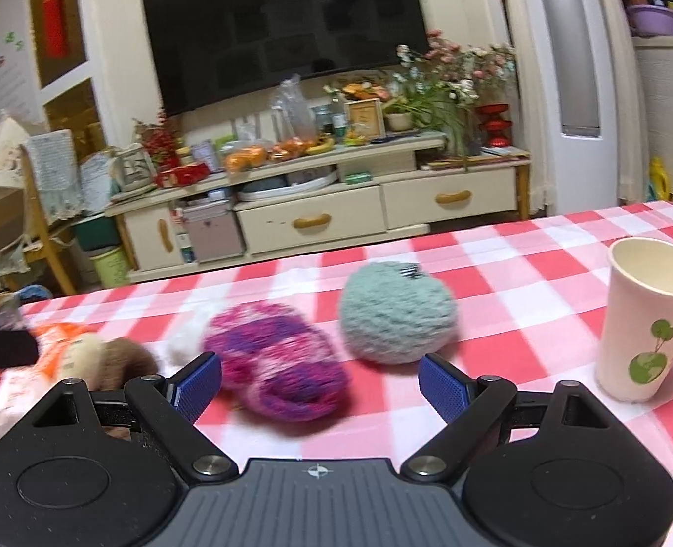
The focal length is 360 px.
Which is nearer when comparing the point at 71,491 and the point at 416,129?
the point at 71,491

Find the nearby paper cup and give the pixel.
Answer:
(648, 322)

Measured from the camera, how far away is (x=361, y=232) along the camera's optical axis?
1.29m

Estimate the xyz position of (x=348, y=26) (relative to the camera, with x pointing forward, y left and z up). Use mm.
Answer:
(1189, -56, 949)

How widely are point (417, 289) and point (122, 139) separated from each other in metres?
1.69

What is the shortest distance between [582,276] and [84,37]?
2.02m

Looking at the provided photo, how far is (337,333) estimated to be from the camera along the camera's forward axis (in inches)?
11.08

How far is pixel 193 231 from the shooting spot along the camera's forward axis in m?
1.29

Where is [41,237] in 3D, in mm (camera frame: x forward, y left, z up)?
(1182, 1247, 147)

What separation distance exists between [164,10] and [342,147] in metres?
1.00

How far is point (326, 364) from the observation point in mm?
194

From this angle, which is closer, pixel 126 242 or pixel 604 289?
pixel 604 289

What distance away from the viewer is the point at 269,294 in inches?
14.22

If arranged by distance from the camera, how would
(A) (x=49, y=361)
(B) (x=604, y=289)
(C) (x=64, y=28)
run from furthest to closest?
1. (C) (x=64, y=28)
2. (B) (x=604, y=289)
3. (A) (x=49, y=361)

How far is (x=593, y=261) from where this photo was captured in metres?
0.29

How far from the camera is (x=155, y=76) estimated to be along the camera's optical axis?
1296 millimetres

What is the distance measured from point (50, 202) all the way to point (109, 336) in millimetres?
1322

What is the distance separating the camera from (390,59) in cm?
124.5
